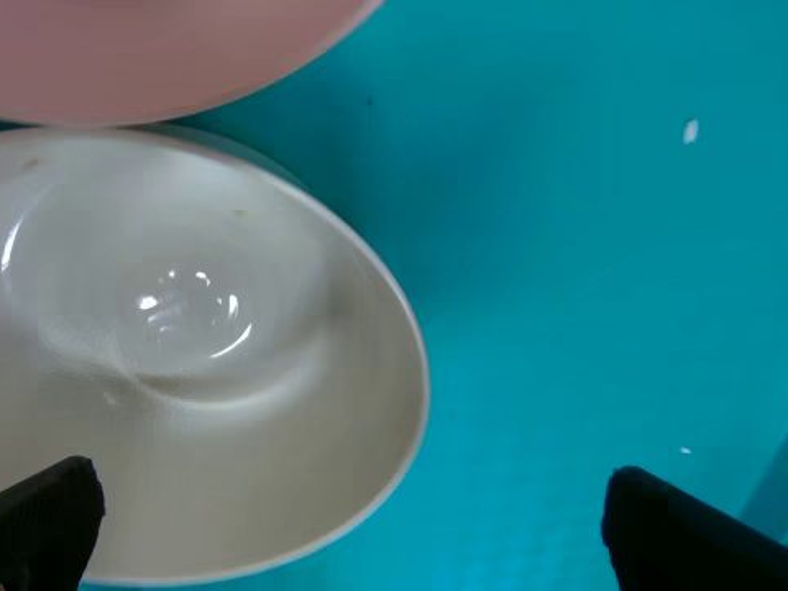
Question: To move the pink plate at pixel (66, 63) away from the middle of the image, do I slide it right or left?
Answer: left

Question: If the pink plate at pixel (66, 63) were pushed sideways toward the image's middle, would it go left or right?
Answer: right

